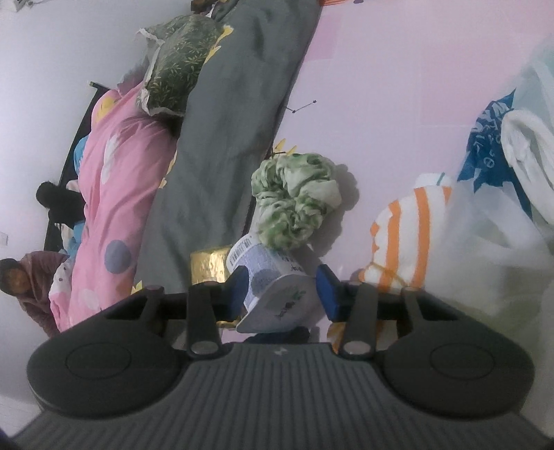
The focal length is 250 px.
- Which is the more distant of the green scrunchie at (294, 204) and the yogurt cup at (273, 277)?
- the green scrunchie
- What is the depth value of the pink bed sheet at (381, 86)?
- 20.1 cm
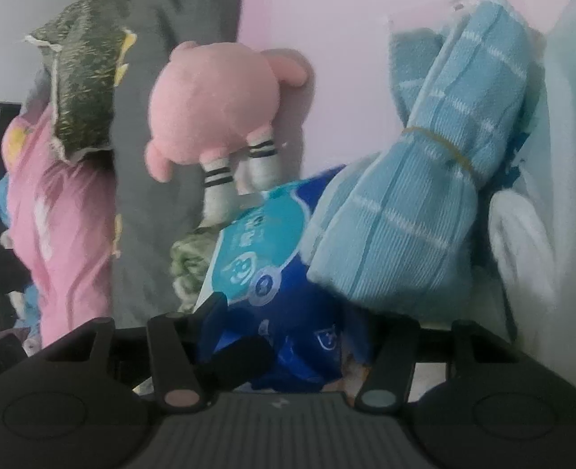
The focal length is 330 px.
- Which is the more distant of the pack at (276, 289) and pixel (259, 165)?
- pixel (259, 165)
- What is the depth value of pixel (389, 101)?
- 18.3 cm
